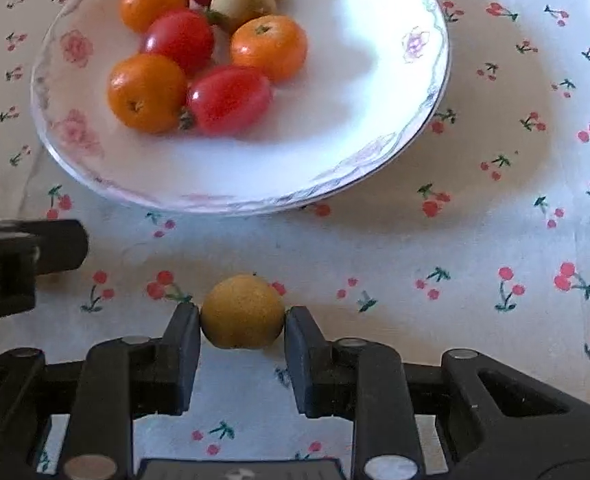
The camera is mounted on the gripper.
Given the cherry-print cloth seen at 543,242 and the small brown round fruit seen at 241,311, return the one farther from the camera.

The cherry-print cloth is further away.

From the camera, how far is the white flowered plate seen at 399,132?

That's 18.1 cm.

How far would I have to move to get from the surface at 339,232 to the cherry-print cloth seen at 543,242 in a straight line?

About 8.6 cm.

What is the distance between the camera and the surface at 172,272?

19.8 cm from the camera.

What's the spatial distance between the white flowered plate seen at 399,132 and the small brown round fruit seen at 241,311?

8.8 cm

